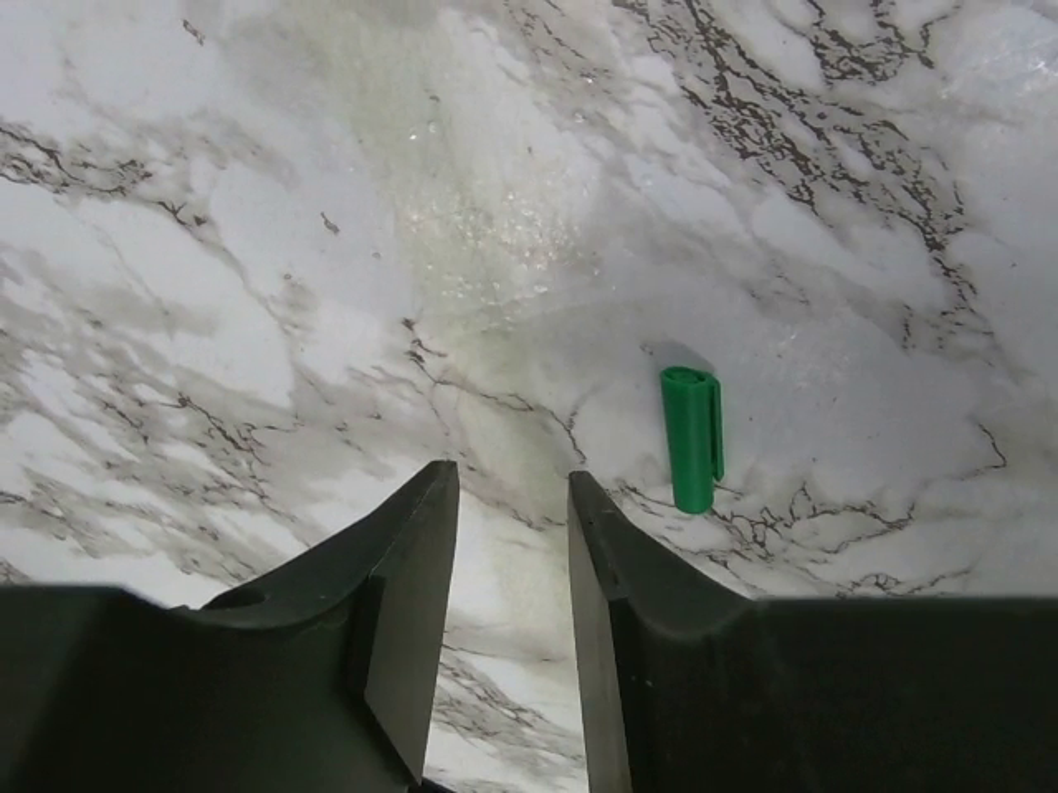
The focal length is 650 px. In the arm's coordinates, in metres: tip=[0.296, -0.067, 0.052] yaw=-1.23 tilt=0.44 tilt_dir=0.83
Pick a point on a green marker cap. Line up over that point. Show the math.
Green marker cap: at (688, 389)
Spot straight below the gripper: (542, 404)
Offset right in the image ~ 0.039 m
Offset up in the image ~ 0.014 m
Image right, in the arm's axes = (cos(yaw), sin(yaw)) = (cos(-1.23), sin(-1.23)) = (0.334, -0.942)
Image up, in the arm's axes = (-sin(yaw), cos(yaw)) = (0.942, 0.334)
Move = offset right * image right + offset up * image up = 0.039 * (0.334, -0.942) + 0.014 * (0.942, 0.334) = (0.026, -0.032) m
Target = tip + move = (0.296, -0.067) + (0.026, -0.032) = (0.322, -0.099) m
Length of the move = sqrt(0.026**2 + (-0.032)**2) = 0.041 m
Lined up before the move (within 0.02 m)? 0.041 >= 0.02, so no
